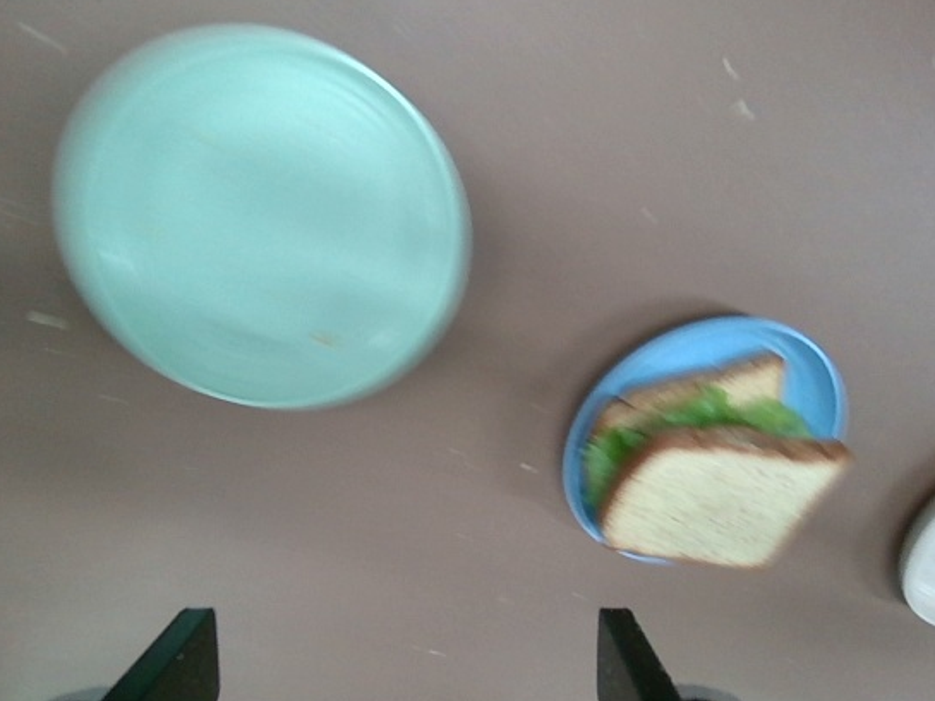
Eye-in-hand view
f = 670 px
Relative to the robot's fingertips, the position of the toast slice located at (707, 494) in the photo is higher.
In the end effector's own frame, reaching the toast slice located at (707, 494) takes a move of 17.4 cm right, 3.9 cm down and 25.8 cm forward.
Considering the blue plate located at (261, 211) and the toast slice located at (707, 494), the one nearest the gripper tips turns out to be the blue plate.
